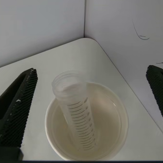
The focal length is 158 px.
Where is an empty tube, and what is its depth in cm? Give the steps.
Position in the image: (75, 105)
Edges: (64, 116), (90, 105)
Size in pixels = √((90 - 64)² + (116 - 105)²) = 28 px
Physical size ≈ 2.9 cm
Distance = focal length · physical size / size in pixels = 158 · 2.9 / 28 = 16.4 cm
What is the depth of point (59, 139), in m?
0.149
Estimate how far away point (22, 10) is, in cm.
23.5
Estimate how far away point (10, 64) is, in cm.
29.2
